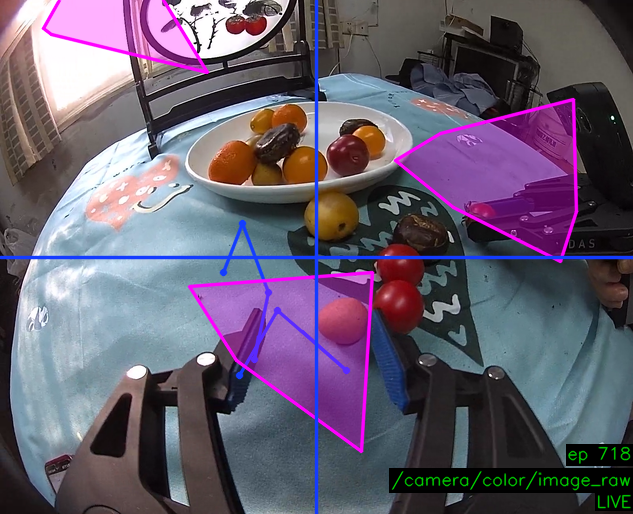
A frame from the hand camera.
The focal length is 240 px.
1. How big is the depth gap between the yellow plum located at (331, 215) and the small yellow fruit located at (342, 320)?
4.8 cm
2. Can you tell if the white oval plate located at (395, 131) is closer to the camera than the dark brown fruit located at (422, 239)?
no
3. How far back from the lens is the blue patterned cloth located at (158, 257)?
17.2 cm
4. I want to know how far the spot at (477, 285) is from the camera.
14.8 cm
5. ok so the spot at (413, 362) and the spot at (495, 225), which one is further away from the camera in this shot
the spot at (495, 225)
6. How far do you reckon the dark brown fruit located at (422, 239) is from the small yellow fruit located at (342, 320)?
8.0 cm
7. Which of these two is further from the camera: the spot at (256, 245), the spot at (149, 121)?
the spot at (149, 121)
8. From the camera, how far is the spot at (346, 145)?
19.9 cm
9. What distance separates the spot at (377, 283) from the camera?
15.7 cm
